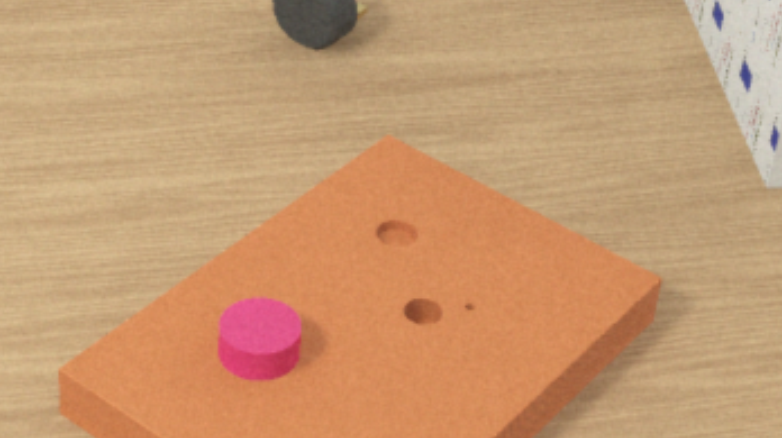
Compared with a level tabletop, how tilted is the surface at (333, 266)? 0°
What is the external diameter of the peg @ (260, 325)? 3.4 cm
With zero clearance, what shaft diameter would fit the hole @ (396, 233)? 1.9 cm
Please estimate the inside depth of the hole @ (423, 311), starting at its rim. 1.1 cm
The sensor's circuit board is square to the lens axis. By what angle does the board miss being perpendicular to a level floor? 39°
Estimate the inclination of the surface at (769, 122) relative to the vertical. 1°
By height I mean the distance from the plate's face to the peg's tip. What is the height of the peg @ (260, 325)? 1.5 cm
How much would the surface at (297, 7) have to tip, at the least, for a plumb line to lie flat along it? 0°
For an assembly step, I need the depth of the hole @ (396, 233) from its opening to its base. 0.6 cm
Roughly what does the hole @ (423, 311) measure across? 1.7 cm
